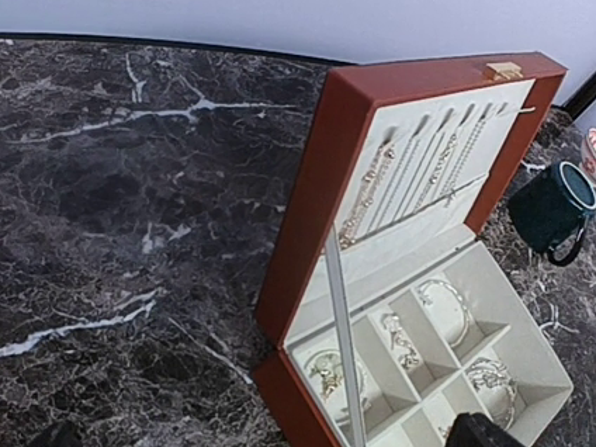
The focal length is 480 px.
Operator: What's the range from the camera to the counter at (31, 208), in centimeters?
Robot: 32cm
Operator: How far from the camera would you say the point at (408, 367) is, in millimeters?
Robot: 383mm
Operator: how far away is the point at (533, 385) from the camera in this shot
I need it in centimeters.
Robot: 40cm
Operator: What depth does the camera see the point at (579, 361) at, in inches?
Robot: 19in
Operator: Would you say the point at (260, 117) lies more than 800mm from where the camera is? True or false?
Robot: False
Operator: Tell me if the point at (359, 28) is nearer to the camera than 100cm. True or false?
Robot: True
